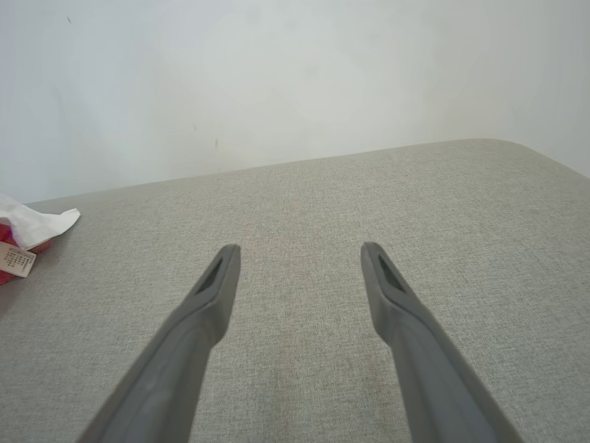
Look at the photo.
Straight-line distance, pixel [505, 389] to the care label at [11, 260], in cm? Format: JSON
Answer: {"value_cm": 38.9}
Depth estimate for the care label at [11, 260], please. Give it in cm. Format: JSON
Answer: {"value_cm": 27.3}
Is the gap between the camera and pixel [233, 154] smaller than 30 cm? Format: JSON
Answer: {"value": false}
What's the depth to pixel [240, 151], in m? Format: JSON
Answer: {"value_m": 0.633}
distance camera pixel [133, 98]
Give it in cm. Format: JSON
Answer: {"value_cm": 57.5}
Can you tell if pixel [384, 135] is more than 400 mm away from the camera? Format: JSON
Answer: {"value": true}
